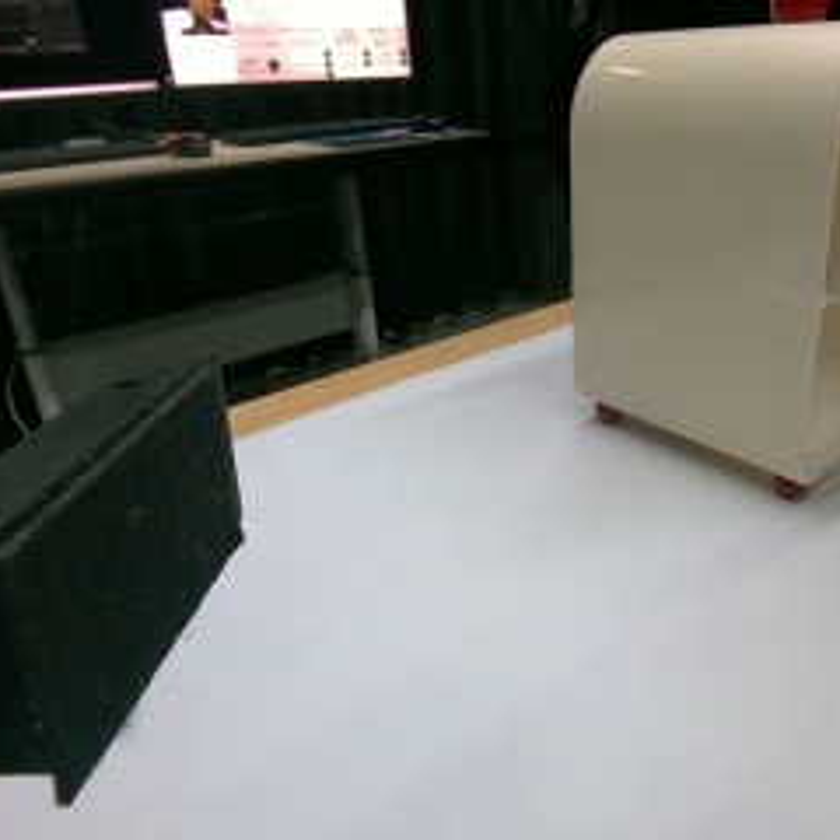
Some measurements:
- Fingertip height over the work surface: 15.2cm
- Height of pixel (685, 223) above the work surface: 12.9cm
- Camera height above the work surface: 20.2cm
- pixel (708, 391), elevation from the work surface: 4.8cm
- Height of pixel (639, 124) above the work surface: 17.2cm
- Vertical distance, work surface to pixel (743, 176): 15.2cm
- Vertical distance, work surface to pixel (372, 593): 0.0cm
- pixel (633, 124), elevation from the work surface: 17.2cm
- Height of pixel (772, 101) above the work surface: 18.2cm
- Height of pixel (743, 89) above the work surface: 18.7cm
